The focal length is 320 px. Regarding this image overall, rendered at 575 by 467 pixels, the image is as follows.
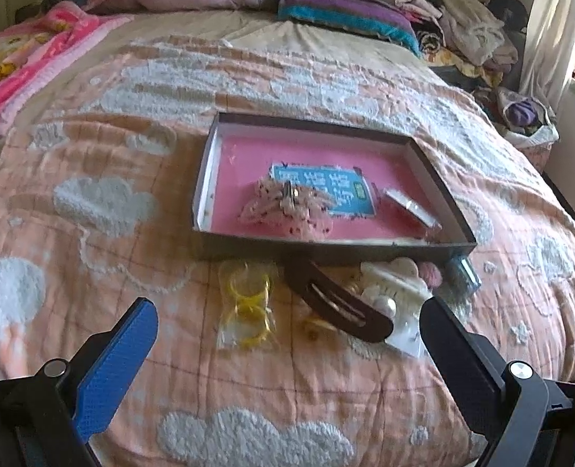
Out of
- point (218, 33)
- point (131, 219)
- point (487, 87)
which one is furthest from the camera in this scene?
point (487, 87)

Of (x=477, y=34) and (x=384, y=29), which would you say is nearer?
(x=384, y=29)

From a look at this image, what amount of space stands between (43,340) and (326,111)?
0.53 meters

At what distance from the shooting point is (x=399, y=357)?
27.0 centimetres

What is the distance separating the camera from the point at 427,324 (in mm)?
105

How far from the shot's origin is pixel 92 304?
243 millimetres

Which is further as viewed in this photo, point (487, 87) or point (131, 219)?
point (487, 87)

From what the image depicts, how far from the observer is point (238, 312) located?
265mm

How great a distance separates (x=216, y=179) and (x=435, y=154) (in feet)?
1.23

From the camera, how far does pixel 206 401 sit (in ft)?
0.72

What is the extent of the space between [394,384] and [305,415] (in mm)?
83

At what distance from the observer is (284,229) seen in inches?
12.65

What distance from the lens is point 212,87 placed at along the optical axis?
0.55m

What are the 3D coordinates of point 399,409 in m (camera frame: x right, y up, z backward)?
(0.096, -0.154, -0.239)

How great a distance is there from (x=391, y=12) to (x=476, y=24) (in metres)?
0.70

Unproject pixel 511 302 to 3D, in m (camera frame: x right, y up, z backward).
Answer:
(0.275, -0.090, -0.323)

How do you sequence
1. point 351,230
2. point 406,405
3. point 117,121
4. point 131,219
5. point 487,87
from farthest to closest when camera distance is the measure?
point 487,87 > point 117,121 > point 351,230 > point 131,219 > point 406,405

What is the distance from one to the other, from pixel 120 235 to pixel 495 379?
316mm

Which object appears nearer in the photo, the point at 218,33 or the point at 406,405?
the point at 406,405

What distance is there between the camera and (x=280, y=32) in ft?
3.09

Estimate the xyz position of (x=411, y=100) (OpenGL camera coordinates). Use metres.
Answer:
(0.303, 0.320, -0.701)

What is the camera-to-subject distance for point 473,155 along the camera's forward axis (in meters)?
0.56

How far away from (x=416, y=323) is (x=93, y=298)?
0.993ft
